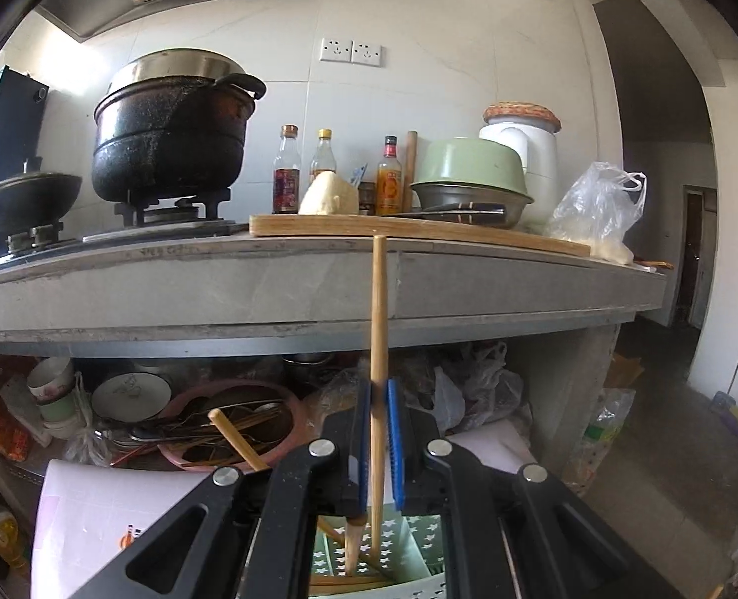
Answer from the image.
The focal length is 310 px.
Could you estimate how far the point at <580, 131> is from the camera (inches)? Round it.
Approximately 35 in.
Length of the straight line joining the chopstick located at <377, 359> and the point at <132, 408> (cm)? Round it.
Approximately 64 cm.
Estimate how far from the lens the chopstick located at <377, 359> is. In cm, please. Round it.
Approximately 12 cm.
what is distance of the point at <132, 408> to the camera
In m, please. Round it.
Approximately 0.47 m.
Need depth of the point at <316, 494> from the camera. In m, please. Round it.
Approximately 0.07 m.
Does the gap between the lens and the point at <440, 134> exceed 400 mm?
Yes.
